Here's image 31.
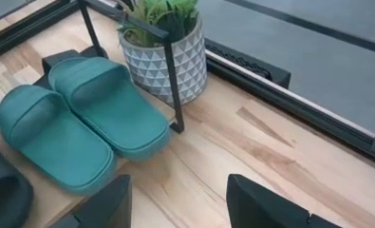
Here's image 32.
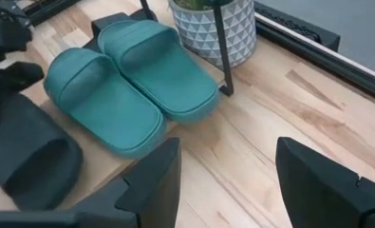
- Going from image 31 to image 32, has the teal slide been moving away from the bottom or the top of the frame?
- The bottom.
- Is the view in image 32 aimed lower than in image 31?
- Yes.
